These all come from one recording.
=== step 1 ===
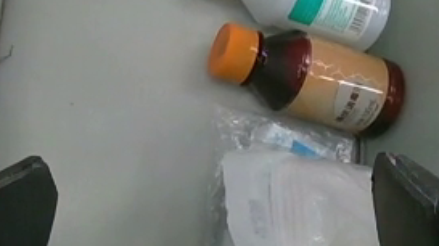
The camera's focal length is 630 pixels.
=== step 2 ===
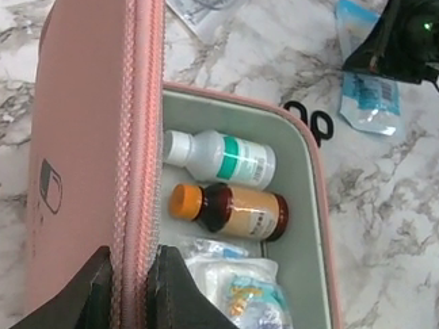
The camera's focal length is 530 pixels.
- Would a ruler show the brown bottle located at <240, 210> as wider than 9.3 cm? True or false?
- False.
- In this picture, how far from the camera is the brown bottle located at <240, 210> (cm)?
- Approx. 44.7 cm.
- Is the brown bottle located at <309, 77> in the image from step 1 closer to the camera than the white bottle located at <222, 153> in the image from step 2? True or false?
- True.
